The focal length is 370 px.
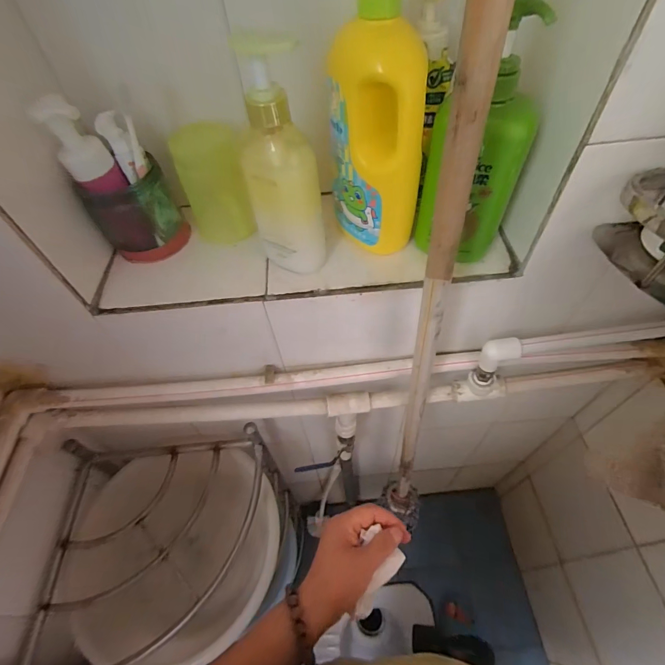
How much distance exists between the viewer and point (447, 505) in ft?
3.896

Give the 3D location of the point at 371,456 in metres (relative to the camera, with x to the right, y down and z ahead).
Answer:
(0.094, 0.302, 0.895)

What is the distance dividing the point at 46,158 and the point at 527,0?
1.458ft

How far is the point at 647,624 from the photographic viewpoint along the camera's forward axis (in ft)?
2.061

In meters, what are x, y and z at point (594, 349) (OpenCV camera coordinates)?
(0.375, 0.025, 0.524)

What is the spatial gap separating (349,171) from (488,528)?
3.847ft

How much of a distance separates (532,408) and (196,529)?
0.761 metres

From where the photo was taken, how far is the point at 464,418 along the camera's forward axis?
2.812ft

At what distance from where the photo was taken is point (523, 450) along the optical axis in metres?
1.002

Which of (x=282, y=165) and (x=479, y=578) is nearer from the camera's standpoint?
(x=282, y=165)

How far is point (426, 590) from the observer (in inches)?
44.17

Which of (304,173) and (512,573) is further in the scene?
(512,573)

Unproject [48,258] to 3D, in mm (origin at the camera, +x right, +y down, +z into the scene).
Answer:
(-286, -75, 369)

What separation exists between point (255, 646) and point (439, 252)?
36.7 cm

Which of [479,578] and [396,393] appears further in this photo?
[479,578]

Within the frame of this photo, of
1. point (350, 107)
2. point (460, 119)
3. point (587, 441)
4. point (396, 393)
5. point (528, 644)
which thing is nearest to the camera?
point (460, 119)

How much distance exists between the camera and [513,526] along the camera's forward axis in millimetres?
1112

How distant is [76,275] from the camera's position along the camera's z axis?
0.408 metres

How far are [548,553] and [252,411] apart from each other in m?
0.913

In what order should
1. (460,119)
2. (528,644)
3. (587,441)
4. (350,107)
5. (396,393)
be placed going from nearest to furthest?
(460,119), (350,107), (396,393), (587,441), (528,644)

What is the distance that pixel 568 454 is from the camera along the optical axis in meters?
0.817

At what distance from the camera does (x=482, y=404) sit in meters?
0.852

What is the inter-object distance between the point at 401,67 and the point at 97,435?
2.345 ft
